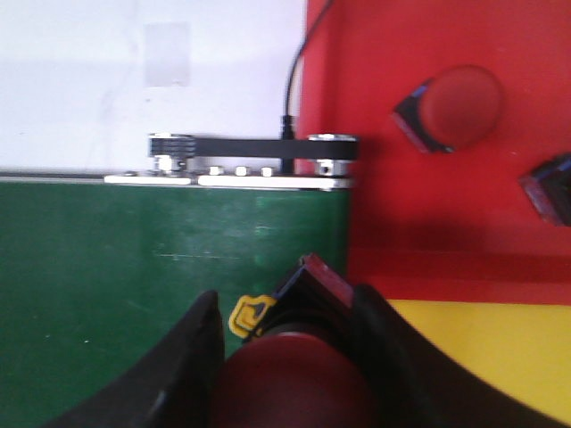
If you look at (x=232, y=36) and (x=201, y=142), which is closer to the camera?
(x=201, y=142)

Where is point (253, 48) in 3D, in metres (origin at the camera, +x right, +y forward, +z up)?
(-0.019, 0.286, 0.100)

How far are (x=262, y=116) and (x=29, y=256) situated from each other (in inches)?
6.18

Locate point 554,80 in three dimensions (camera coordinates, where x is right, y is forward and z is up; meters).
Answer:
(0.167, 0.272, 0.075)

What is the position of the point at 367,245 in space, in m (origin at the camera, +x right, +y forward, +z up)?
(0.055, 0.287, -0.027)

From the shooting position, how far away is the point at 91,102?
296 millimetres

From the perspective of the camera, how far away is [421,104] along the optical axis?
0.210m

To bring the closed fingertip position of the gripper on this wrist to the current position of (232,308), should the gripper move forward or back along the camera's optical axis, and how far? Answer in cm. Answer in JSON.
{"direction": "forward", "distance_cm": 11.4}

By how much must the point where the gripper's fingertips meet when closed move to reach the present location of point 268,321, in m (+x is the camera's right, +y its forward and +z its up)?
(-0.007, 0.016, -0.004)

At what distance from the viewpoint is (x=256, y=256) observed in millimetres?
227

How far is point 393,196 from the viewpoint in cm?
28.3

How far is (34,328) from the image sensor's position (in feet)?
0.782

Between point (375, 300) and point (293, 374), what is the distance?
27 millimetres

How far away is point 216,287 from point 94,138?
144mm

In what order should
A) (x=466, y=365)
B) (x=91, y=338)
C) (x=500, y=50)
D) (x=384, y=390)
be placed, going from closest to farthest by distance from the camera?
(x=384, y=390)
(x=91, y=338)
(x=500, y=50)
(x=466, y=365)

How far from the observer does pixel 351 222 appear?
286 mm

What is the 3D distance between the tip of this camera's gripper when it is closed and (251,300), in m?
0.022

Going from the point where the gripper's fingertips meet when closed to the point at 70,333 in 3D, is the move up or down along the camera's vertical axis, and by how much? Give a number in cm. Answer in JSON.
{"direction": "down", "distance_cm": 3.8}

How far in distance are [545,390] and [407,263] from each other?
0.426 feet

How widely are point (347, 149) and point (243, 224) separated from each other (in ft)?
0.213

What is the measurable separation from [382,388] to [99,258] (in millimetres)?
186

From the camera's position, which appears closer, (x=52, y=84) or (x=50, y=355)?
(x=50, y=355)

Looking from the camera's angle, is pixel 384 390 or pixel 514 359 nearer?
pixel 384 390

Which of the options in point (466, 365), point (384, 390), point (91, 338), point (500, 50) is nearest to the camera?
point (384, 390)

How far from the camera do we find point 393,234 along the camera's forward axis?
0.935ft

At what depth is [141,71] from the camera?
29.2 cm

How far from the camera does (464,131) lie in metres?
0.206
